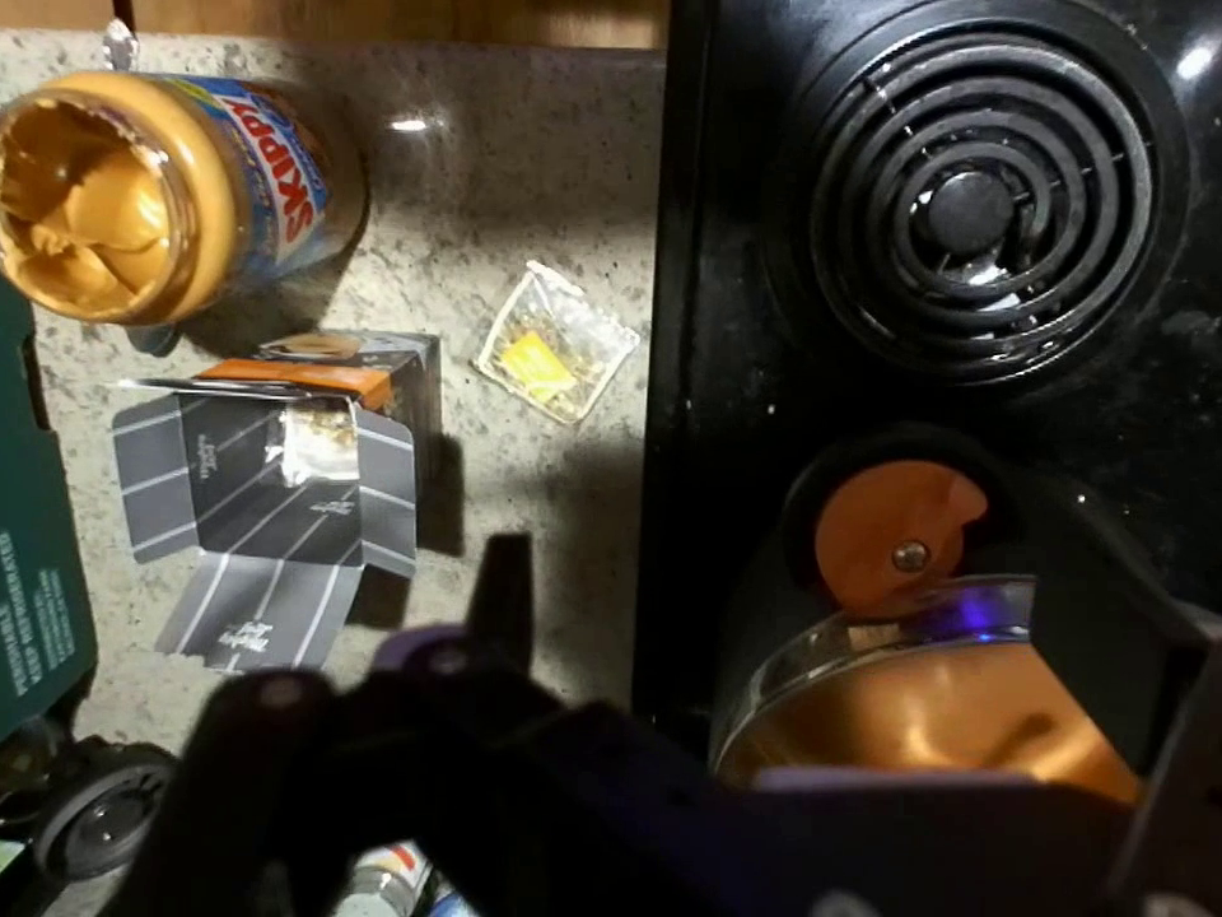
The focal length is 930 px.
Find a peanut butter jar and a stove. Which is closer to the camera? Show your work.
Peanut butter jar: pixel (233, 189), depth ≈ 37.8 cm
Stove: pixel (990, 224), depth ≈ 42.5 cm
Compare the depths: 37.8 < 42.5
Closer to the camera: peanut butter jar
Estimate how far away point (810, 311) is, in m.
0.455
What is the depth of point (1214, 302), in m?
0.432
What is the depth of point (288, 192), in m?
0.418
